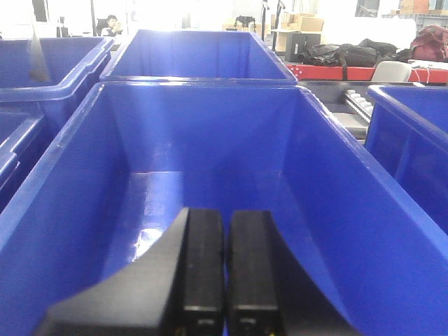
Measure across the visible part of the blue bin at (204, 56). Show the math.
Real size ~ 33.4 cm
Opposite edges: (117, 55), (278, 58)
Apparent size = sqrt((278 - 117)**2 + (58 - 55)**2) = 161 px
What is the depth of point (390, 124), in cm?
54.5
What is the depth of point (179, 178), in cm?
61.6
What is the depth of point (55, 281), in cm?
33.3
